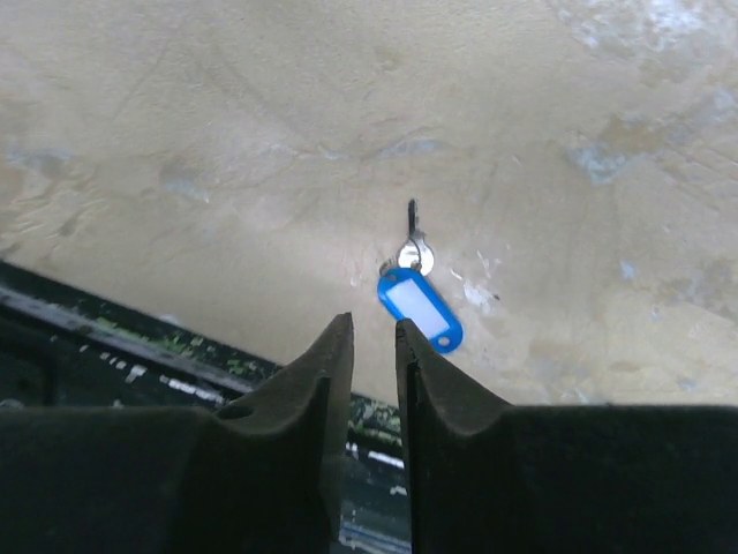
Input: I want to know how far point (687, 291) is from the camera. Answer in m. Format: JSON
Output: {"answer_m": 0.187}
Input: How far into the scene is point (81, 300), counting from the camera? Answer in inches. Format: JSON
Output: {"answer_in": 8.6}
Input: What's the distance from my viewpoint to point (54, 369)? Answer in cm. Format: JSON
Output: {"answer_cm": 23.0}
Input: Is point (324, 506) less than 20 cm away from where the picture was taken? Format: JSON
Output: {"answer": true}
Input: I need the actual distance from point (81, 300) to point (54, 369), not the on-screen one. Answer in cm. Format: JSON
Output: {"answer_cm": 4.3}
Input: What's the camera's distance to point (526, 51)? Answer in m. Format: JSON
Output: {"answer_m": 0.153}
